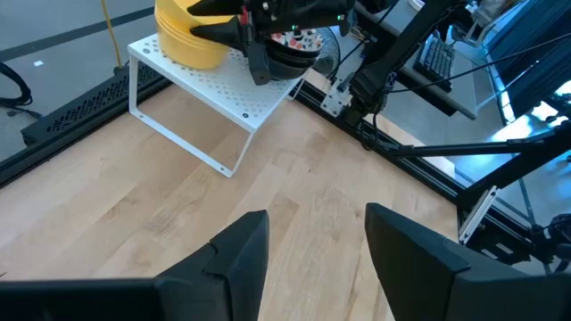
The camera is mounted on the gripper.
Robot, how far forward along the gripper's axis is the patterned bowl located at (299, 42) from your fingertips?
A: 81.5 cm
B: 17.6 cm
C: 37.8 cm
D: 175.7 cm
C: 37.8 cm
